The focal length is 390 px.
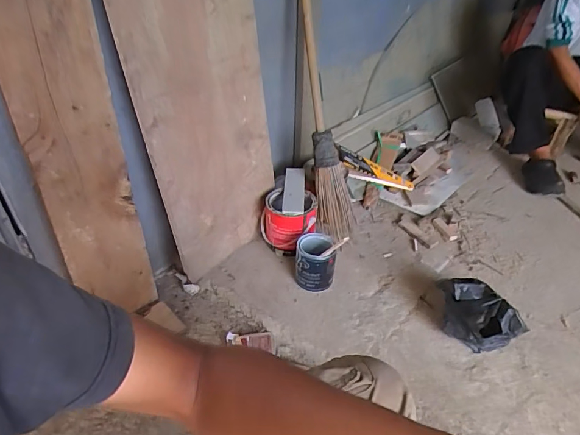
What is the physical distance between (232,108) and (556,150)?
1.484 metres

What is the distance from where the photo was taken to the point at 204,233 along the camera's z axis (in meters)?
1.082

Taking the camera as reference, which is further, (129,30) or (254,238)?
(254,238)

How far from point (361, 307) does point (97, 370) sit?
0.847m

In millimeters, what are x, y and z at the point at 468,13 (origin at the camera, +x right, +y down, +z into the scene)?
(1042, -1191, 2300)

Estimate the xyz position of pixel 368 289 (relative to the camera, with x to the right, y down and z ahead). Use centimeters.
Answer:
(21.9, 20.0, 109.3)

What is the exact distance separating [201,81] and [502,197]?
1.170 m

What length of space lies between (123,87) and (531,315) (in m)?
1.114

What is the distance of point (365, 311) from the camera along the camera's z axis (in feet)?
3.367

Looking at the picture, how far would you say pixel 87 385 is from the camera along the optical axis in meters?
0.259

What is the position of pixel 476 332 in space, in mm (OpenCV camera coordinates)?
(413, 256, 871)

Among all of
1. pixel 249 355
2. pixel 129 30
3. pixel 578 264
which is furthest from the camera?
pixel 578 264

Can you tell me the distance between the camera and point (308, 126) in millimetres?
1291

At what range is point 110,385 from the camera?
0.885ft

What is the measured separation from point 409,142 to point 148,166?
3.653 feet

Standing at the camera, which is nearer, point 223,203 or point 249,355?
point 249,355

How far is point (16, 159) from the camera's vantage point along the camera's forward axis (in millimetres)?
750

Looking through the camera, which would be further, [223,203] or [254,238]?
[254,238]

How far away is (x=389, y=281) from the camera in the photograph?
1.117 m

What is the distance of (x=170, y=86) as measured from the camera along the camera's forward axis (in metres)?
0.879

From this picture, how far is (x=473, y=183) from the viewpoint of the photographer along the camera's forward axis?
1559 mm

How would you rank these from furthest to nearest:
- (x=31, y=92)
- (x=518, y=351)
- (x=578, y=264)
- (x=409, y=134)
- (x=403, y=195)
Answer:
(x=409, y=134)
(x=403, y=195)
(x=578, y=264)
(x=518, y=351)
(x=31, y=92)

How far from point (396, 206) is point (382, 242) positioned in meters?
0.210
